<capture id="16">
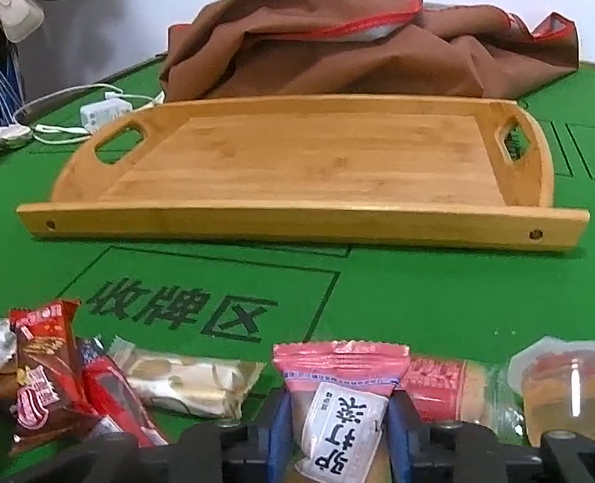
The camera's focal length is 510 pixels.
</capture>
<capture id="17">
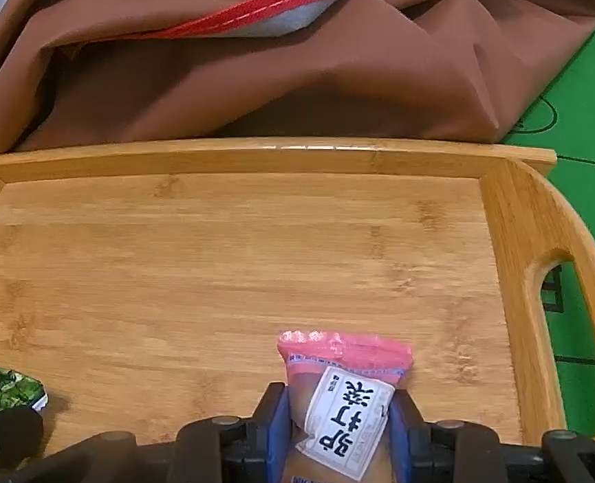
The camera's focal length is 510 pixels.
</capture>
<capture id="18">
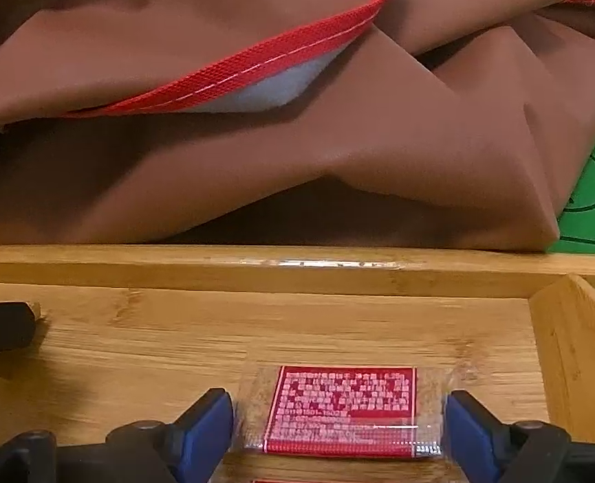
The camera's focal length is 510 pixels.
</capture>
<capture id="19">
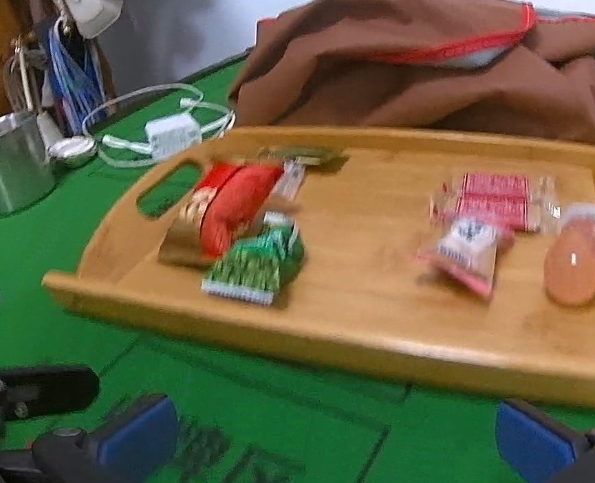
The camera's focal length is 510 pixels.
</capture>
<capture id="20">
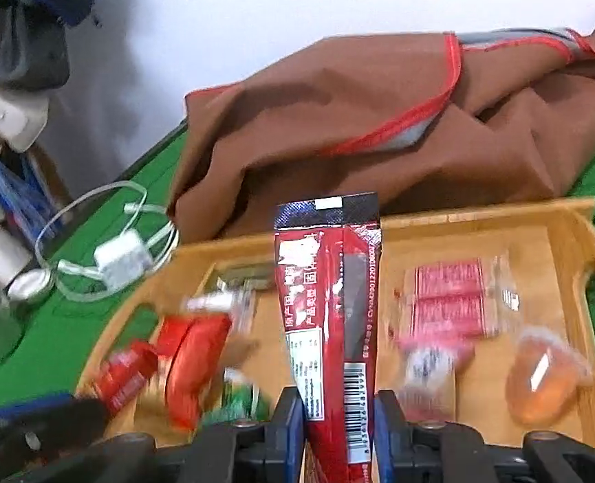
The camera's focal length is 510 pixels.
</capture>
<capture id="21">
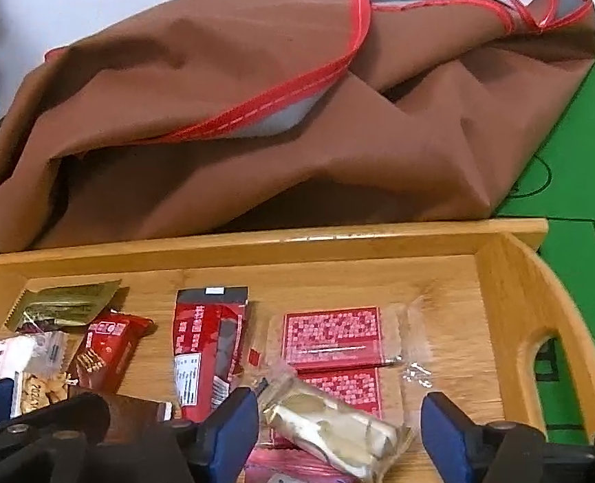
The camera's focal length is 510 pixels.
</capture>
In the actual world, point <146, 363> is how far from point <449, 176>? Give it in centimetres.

about 18.2 centimeters

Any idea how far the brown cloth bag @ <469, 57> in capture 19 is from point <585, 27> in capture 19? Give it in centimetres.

about 18.2 centimeters

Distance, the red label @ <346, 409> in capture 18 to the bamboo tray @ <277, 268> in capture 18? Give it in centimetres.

about 6.3 centimeters

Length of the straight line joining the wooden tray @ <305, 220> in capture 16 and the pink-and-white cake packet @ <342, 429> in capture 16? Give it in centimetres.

about 17.3 centimeters

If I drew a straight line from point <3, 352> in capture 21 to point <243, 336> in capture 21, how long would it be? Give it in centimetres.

about 13.8 centimeters

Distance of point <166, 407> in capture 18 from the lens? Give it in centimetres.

about 17.4 centimeters

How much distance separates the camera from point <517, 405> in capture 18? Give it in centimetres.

about 16.0 centimeters

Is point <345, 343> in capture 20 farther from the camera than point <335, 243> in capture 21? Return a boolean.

false

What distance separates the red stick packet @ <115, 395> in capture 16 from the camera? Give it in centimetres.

about 18.3 centimeters

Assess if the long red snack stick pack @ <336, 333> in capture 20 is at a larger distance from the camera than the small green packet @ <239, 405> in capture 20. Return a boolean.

false

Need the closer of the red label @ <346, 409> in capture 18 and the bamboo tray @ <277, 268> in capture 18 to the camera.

the red label

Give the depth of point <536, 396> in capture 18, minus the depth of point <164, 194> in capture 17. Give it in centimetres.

-11.1 centimeters

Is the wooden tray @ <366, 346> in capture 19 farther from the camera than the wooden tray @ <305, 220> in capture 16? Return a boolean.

false

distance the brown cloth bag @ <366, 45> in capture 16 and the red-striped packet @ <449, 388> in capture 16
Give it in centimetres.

about 40.1 centimeters

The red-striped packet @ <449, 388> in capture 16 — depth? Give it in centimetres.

about 17.1 centimeters

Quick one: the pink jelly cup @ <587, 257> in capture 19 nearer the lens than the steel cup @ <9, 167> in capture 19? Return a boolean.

true

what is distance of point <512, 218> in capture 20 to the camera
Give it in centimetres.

about 36.6 centimeters

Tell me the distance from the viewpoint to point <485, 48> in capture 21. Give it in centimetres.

about 43.7 centimeters

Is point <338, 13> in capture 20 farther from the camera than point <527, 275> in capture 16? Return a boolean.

true

